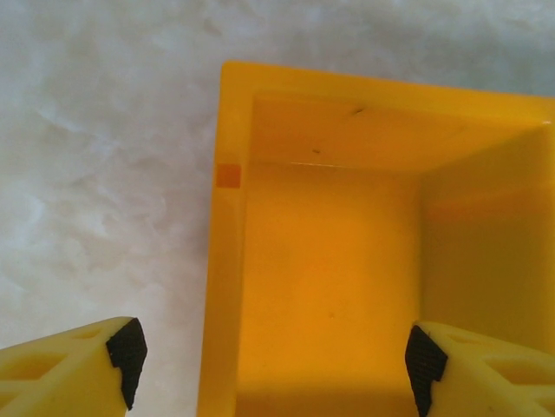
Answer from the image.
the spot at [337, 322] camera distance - 17.5 centimetres
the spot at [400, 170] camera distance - 18.3 centimetres
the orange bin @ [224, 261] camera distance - 9.7 centimetres
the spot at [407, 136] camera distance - 13.3 centimetres
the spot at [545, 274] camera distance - 11.5 centimetres
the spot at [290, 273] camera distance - 17.4 centimetres
